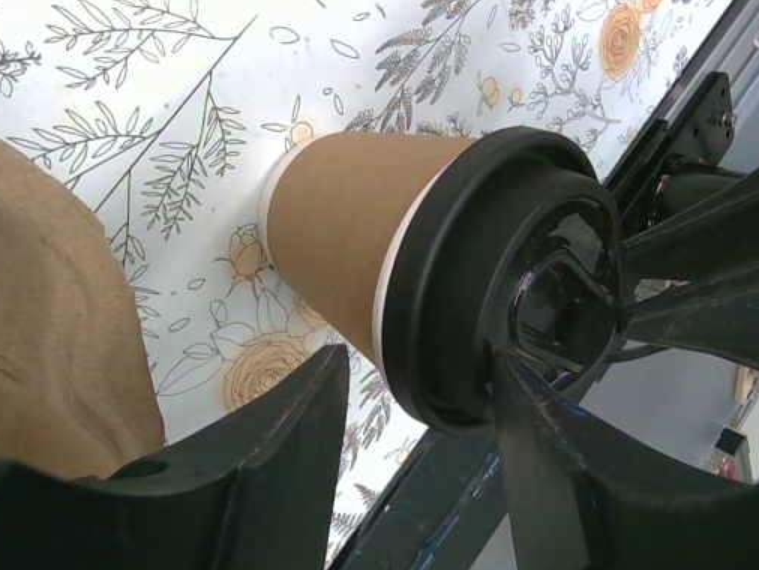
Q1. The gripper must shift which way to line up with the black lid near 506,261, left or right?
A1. I'm going with right.

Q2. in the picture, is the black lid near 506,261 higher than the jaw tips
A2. Yes.

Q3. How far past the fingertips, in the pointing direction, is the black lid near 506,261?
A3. 8 mm along the approach axis.

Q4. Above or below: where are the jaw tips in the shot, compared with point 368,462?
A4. In the shot, the jaw tips are above point 368,462.

